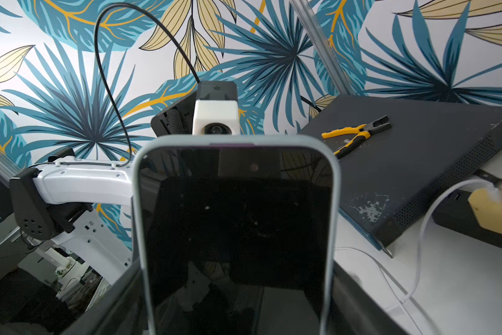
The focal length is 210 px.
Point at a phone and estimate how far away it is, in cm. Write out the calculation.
Position in the image: (236, 178)
Endpoints: (134, 234), (334, 235)
Size in pixels = √((334 - 134)² + (235 - 234)²) = 200 px
Actual size ≈ 7.2 cm
Depth = focal length · actual size / size in pixels = 210 · 7.2 / 200 = 7.6 cm
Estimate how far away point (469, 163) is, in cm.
32.7
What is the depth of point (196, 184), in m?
0.072
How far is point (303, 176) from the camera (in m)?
0.070
